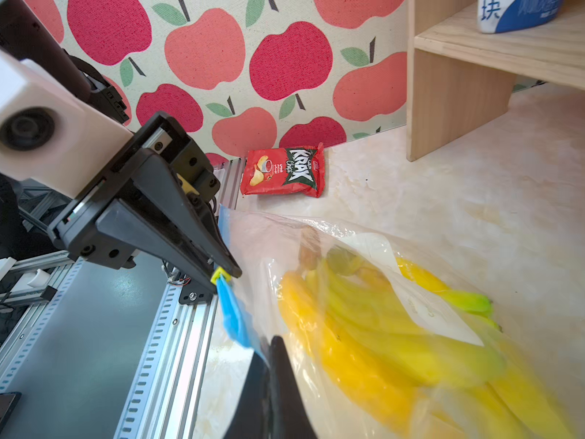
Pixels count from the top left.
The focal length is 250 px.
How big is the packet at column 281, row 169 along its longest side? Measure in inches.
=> 7.3
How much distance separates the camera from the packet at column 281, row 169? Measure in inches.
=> 22.2
